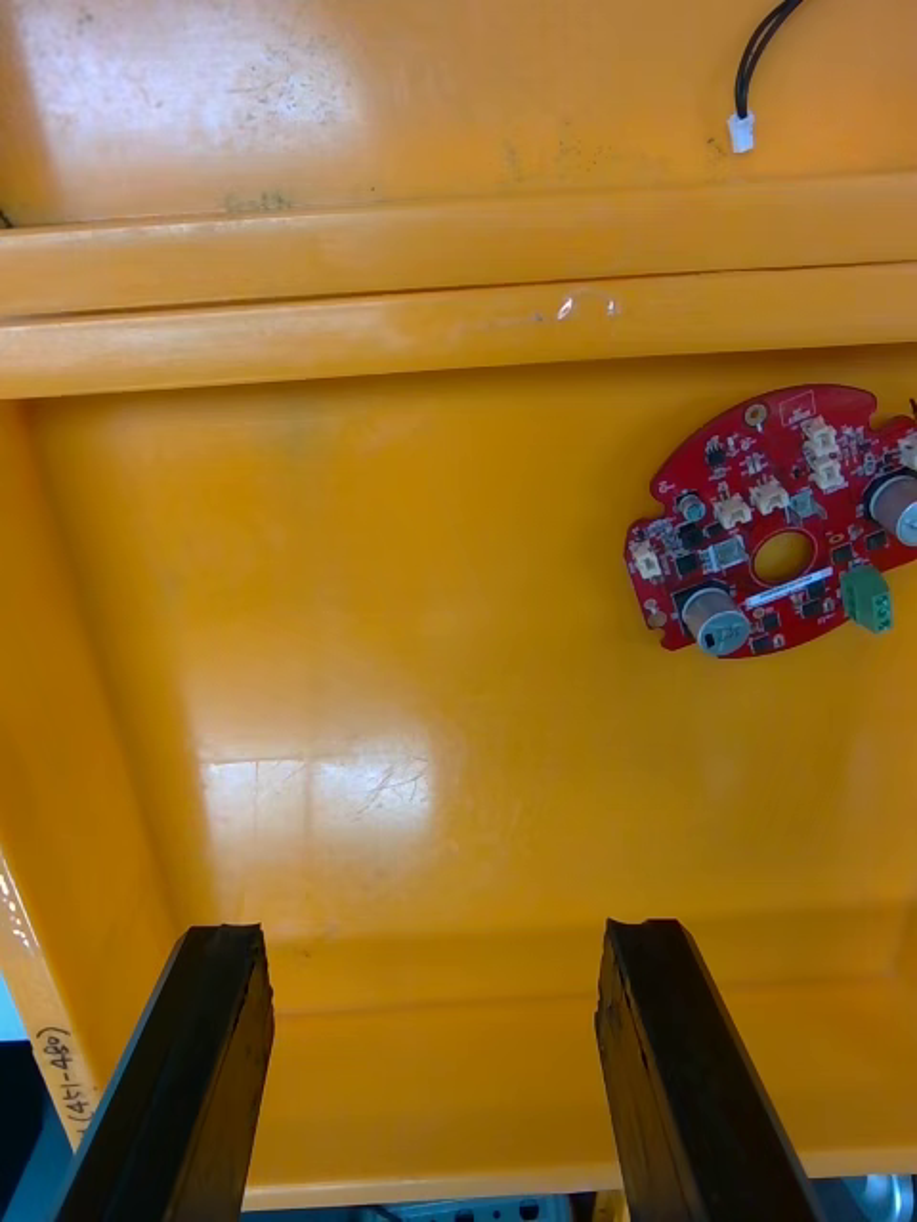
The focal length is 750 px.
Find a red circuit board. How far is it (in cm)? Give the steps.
Pixel: (774, 440)
Edge pixels: (640, 520), (872, 520)
Apparent size = 872 − 640 = 232 px
Actual size ≈ 6.9 cm
Depth = focal length × actual size ÷ apparent size = 750 × 6.9 ÷ 232 = 22.3 cm
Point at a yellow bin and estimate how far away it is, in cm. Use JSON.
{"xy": [325, 434], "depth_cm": 22.0}
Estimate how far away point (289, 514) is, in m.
0.230
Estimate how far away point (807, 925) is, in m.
0.305
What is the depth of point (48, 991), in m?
0.223
